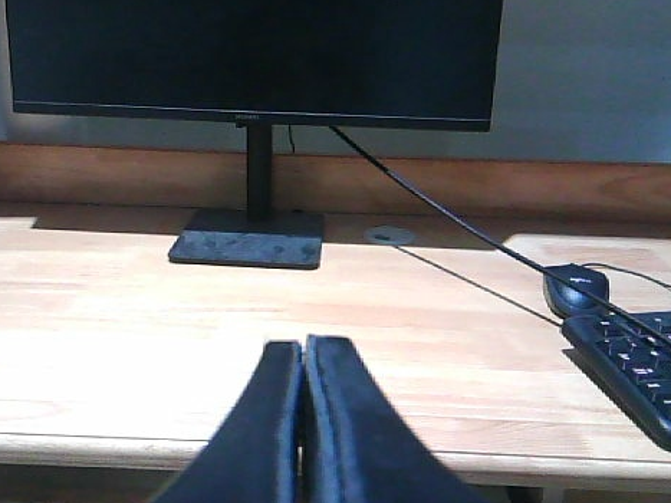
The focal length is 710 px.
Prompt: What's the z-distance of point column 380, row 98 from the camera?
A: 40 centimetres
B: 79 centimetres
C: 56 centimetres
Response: B

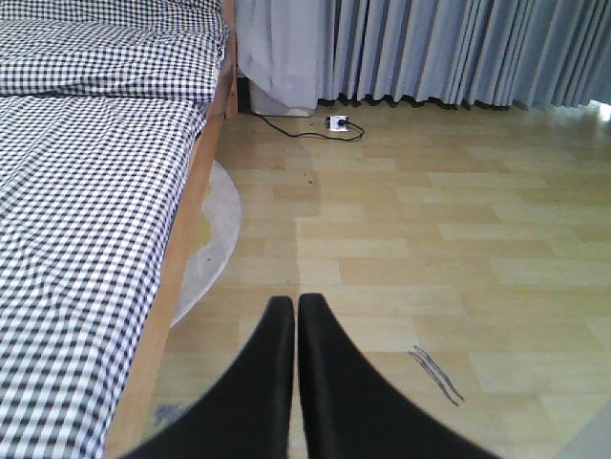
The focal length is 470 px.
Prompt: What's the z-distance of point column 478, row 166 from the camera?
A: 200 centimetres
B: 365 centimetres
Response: A

